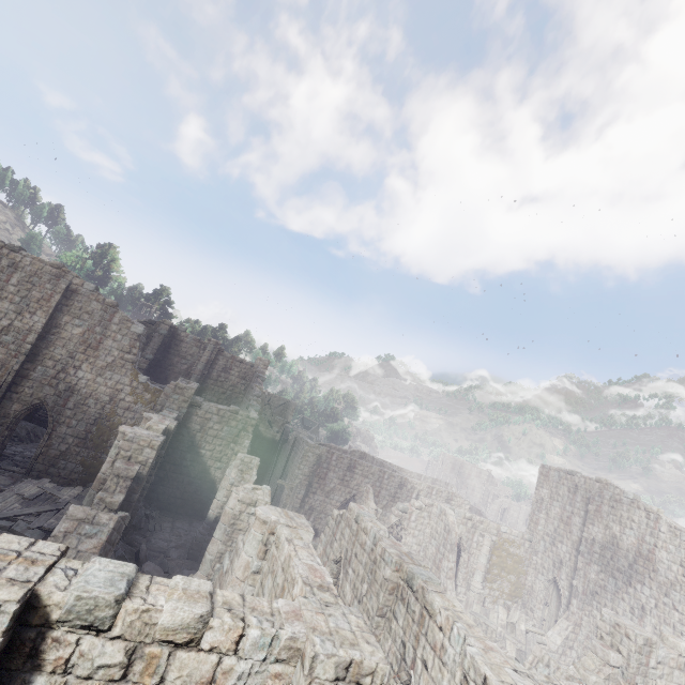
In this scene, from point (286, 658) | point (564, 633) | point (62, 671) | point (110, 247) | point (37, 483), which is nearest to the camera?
point (62, 671)

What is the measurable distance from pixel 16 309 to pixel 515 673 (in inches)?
1096

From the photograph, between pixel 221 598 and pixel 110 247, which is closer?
pixel 221 598

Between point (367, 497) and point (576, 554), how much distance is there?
15993 millimetres

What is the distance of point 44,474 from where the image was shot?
2016 centimetres

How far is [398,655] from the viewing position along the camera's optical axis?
9.25m

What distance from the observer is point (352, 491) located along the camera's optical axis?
28.7 meters

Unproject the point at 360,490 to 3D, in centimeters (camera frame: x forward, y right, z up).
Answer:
(2889, 149, -1250)

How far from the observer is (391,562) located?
10.6 metres

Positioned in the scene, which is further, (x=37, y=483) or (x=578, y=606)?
(x=578, y=606)

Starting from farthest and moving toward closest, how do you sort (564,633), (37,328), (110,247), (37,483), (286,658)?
(110,247)
(564,633)
(37,328)
(37,483)
(286,658)

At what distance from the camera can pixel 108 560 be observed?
5.04 meters

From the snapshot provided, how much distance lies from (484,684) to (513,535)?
2613cm

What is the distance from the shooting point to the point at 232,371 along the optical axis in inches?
1302

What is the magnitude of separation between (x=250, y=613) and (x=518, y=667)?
5789 mm

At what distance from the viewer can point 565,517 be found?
88.7 ft

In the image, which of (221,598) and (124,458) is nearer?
(221,598)

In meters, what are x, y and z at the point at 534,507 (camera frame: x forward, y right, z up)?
(29.55, 16.57, -14.27)

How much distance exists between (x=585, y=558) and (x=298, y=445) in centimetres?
2307

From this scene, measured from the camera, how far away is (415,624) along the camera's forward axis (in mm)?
9102

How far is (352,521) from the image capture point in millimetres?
15266

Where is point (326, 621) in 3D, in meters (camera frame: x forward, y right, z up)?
(5.64, -0.26, -4.59)

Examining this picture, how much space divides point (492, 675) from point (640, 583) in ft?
76.4
